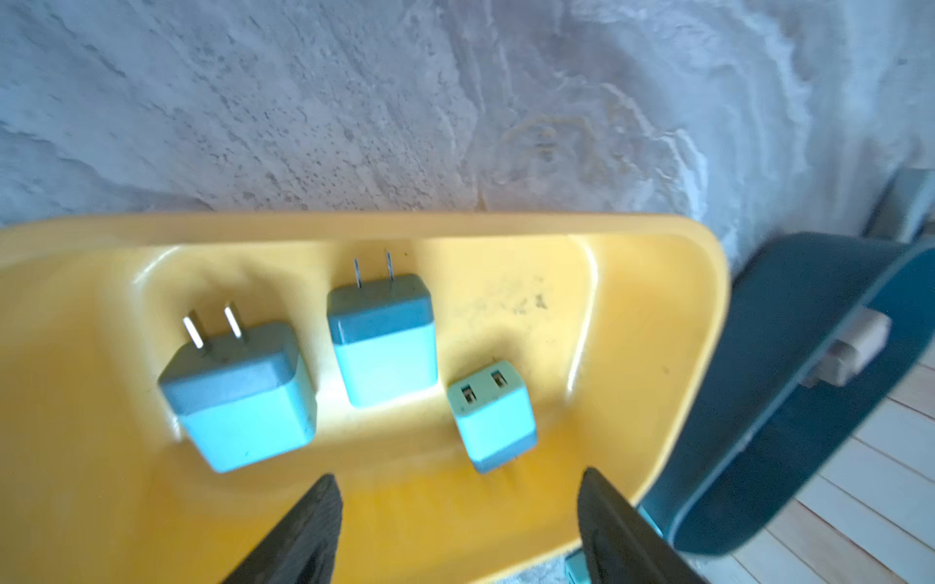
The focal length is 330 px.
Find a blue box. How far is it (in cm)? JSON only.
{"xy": [488, 400], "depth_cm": 16.7}
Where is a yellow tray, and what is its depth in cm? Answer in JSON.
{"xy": [592, 299], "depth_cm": 19.1}
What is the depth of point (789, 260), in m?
0.207
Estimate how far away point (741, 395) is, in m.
0.194
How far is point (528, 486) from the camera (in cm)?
19.4
